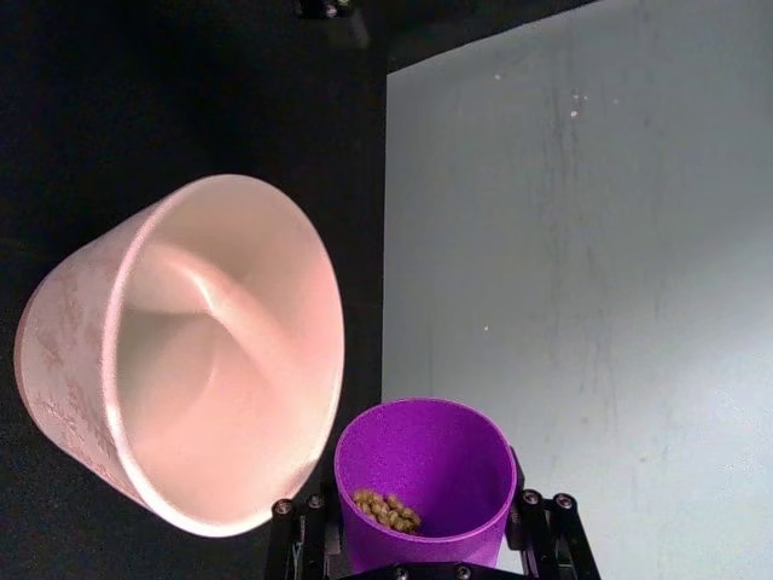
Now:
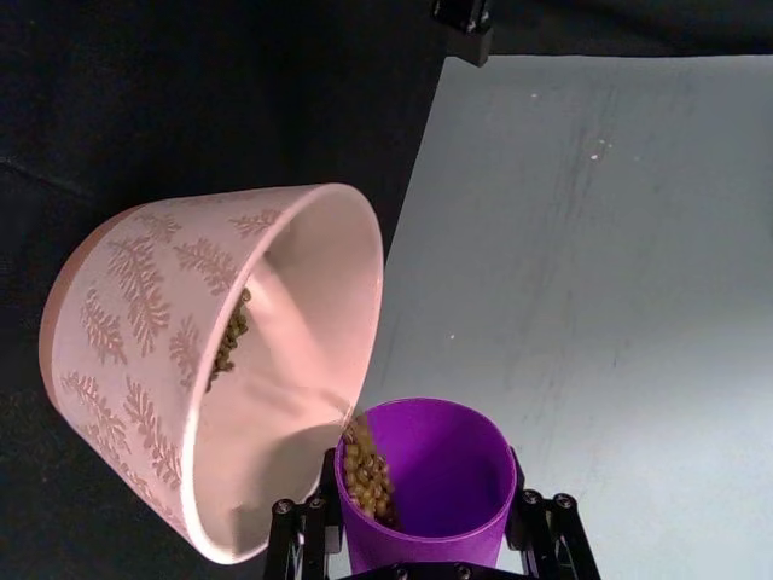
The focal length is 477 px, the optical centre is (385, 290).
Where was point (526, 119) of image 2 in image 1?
[496, 99]
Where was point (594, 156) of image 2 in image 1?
[574, 113]
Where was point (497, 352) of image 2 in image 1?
[533, 331]
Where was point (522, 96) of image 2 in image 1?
[486, 80]
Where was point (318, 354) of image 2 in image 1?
[296, 351]
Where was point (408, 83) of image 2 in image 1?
[350, 95]
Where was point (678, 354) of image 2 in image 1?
[721, 280]
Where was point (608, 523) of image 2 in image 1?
[702, 476]
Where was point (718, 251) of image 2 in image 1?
[730, 165]
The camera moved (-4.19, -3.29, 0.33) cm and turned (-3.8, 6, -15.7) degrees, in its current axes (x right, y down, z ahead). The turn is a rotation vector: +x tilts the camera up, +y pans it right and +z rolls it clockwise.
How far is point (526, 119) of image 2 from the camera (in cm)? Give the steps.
Match in image 1: (496, 99)
Lens distortion: small
With the camera's turn undone = (496, 99) rotated by (3.8, -6, 15.7) degrees = (499, 98)
Disparity in x = 499 - 526 = -27 px
Pixels from centre = 499 - 385 = 114 px
Depth = (focal length · move right - pixels from centre · move ahead) / disparity = (477 · (-4.19) - 114 · 0.33) / (-27) = (-1998.63 - 37.62) / (-27) = -2036.25 / (-27) = 75.4 cm
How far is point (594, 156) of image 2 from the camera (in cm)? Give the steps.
Match in image 1: (574, 113)
Lens distortion: small
With the camera's turn undone = (574, 113) rotated by (3.8, -6, 15.7) degrees = (566, 135)
Disparity in x = 566 - 594 = -28 px
Pixels from centre = 566 - 385 = 181 px
Depth = (focal length · move right - pixels from centre · move ahead) / disparity = (477 · (-4.19) - 181 · 0.33) / (-28) = (-1998.63 - 59.73) / (-28) = -2058.36 / (-28) = 73.5 cm
